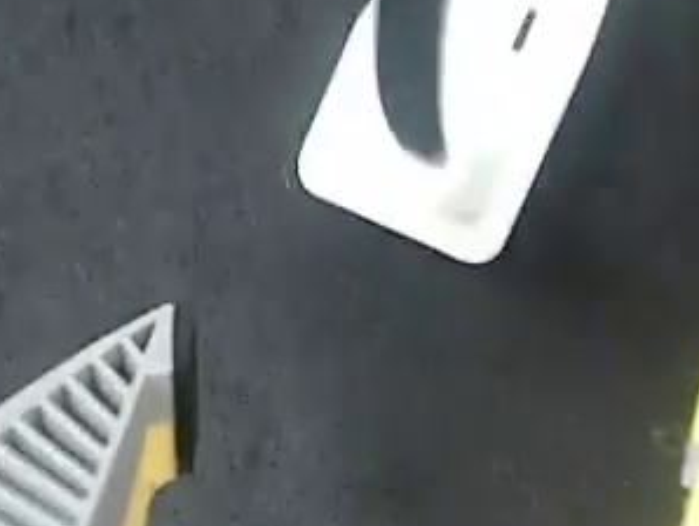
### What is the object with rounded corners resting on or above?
a dark surface

### If I'm looking through this camera, how far away is the white rectangular black-corded plug near (x=467, y=73), in inches?
6.3 inches

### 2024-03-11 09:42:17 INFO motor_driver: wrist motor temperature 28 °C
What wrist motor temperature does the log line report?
28 °C

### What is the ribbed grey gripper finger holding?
nothing that can be seen

### Identify the one closer to the camera: the point at (x=90, y=395) or the point at (x=12, y=268).
the point at (x=90, y=395)

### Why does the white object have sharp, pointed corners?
It doesn't; the corners of the white object that are in view are rounded.

